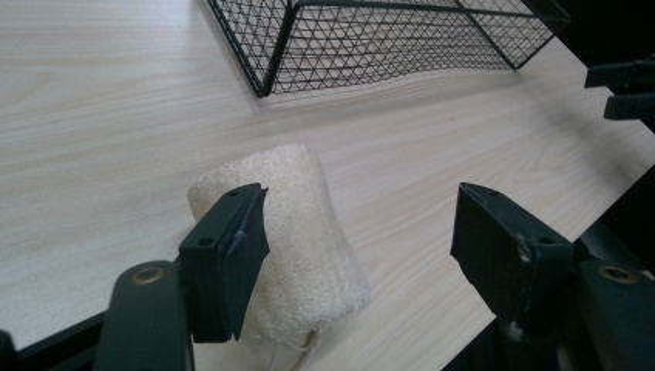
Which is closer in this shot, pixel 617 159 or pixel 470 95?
pixel 470 95

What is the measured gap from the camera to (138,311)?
0.06 m

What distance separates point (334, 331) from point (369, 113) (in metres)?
0.18

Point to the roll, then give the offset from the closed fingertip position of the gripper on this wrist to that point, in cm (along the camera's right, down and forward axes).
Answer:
[302, 238], offset (-2.0, 1.4, 2.1)

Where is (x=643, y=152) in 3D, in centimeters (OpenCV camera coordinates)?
(43.5, -4.6, 45.9)

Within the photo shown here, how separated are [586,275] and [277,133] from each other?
7.91 inches

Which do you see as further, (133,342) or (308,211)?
(308,211)

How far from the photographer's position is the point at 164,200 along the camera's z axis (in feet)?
0.61

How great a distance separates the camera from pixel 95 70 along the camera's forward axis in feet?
0.68

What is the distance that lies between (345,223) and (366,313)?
2.24 inches

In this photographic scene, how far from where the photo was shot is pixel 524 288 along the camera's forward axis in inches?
2.66

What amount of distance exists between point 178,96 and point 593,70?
16.83 inches

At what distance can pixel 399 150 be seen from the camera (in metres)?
0.28

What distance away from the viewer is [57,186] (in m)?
0.17

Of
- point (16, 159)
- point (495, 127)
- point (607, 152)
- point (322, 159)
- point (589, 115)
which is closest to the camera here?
point (16, 159)

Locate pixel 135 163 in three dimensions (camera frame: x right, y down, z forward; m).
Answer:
(-0.109, -0.013, 0.189)

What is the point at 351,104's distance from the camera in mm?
281

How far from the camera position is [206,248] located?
0.07 meters
